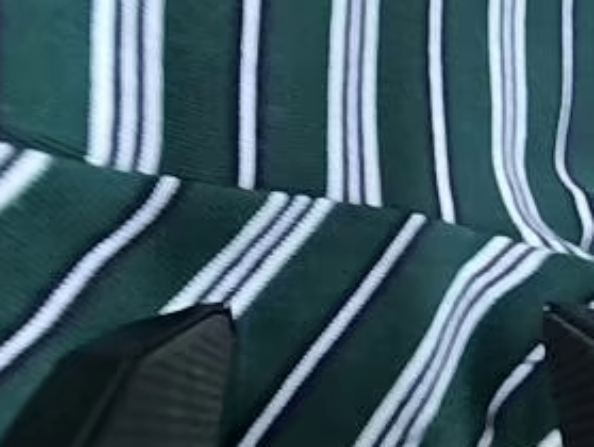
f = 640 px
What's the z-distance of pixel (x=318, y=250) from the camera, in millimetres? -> Pixel (x=318, y=250) sits about 122 mm away.
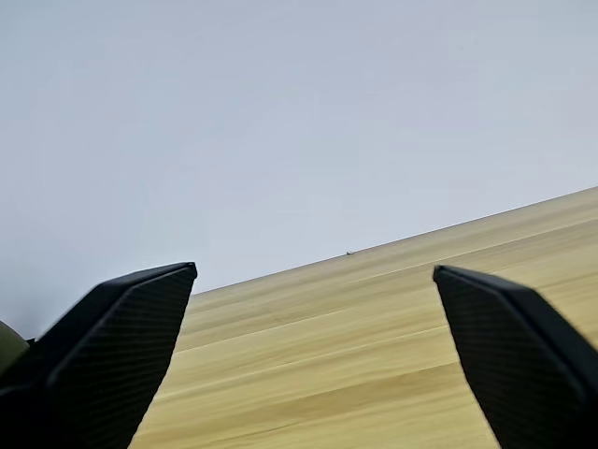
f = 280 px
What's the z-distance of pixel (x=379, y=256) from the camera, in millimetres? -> Pixel (x=379, y=256) sits about 689 mm away.
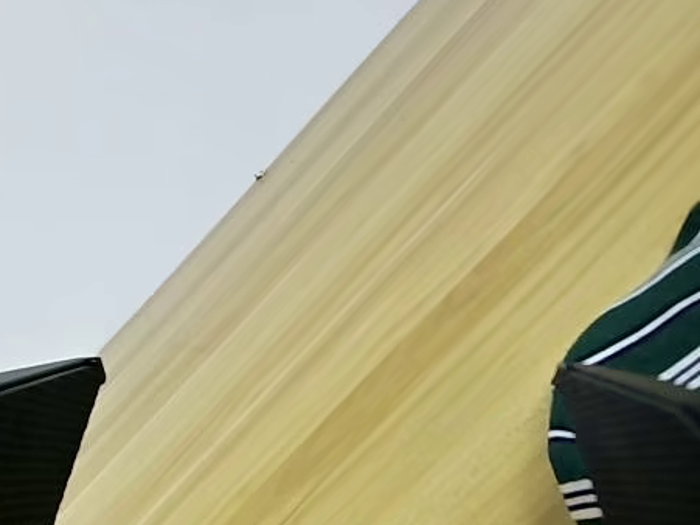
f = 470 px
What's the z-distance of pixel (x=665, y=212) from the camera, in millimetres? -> Pixel (x=665, y=212) sits about 212 mm away.
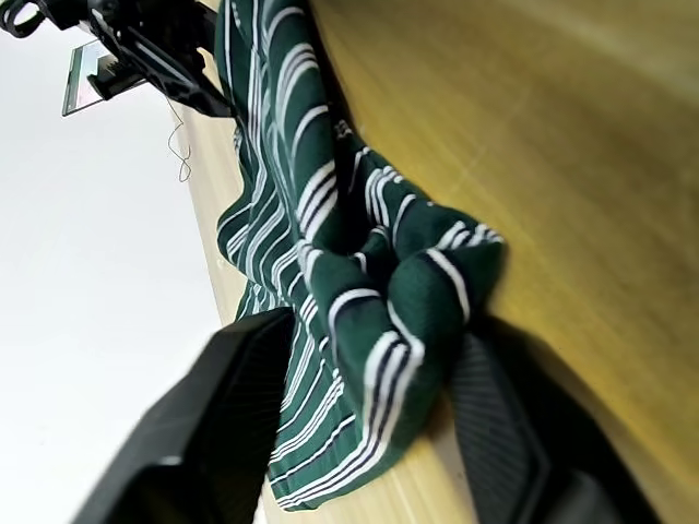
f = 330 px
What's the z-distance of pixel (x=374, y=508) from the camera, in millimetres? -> Pixel (x=374, y=508) sits about 155 mm away.
